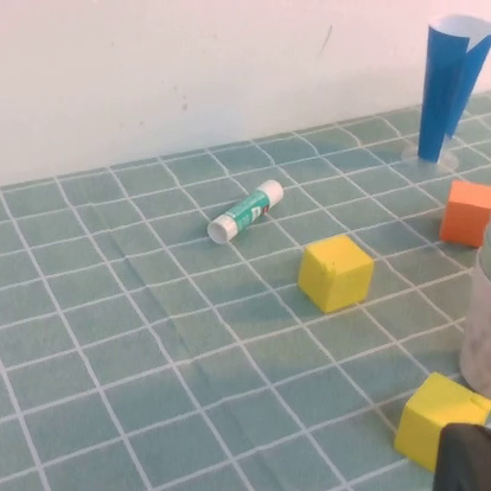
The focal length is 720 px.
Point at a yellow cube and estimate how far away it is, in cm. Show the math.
Position in the image: (440, 402)
Opposite edges: (416, 461), (461, 385)
Span in pixels = sqrt((461 - 416)^2 + (461 - 385)^2) = 88 px
Real span ≈ 4.7 cm
Depth = focal length * real span / span in pixels = 720 * 4.7 / 88 = 38.5 cm
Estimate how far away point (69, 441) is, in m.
0.393
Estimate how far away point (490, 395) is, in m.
0.426
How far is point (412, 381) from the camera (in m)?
0.444
